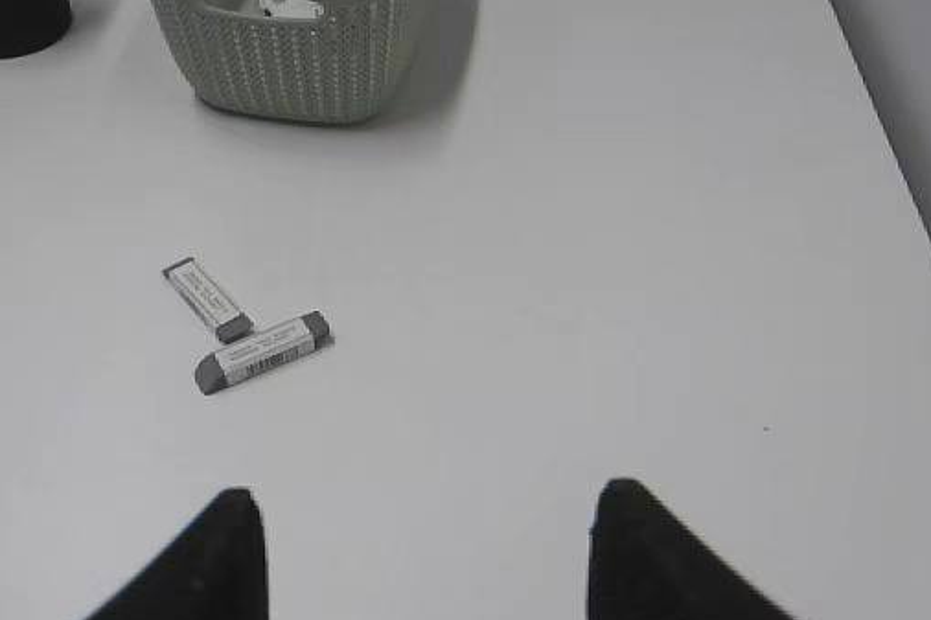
If you guide a person facing the camera toward the eraser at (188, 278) by clock directions, with 12 straight ahead, is it closer to 9 o'clock or 3 o'clock?
Answer:
3 o'clock
If you had to nudge the eraser out of the gripper's reach, which direction, left or right, in the camera frame would you nudge it?
Answer:
left
